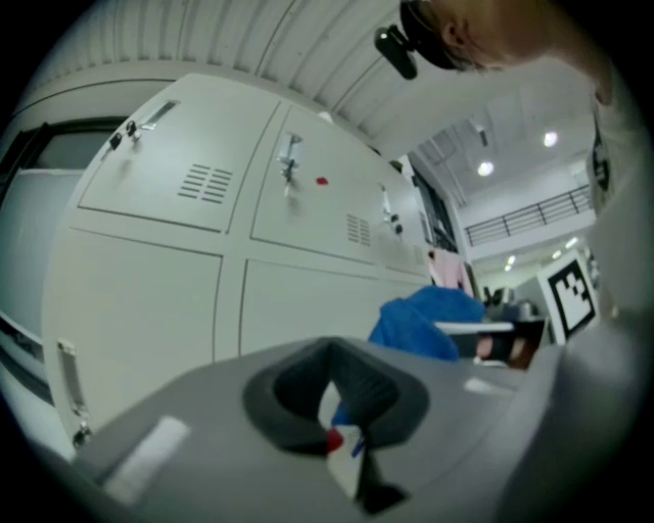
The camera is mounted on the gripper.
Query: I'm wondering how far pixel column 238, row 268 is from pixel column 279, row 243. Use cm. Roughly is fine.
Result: That's roughly 7 cm.
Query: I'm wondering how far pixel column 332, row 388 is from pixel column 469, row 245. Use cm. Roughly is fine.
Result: That's roughly 620 cm.
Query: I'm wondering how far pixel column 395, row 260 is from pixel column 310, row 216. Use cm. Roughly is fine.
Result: That's roughly 26 cm.
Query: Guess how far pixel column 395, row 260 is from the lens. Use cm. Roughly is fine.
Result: Close to 39 cm.
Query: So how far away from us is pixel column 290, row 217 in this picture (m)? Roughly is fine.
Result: It's about 0.24 m away.
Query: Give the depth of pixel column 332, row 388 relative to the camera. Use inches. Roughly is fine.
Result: 8 in.
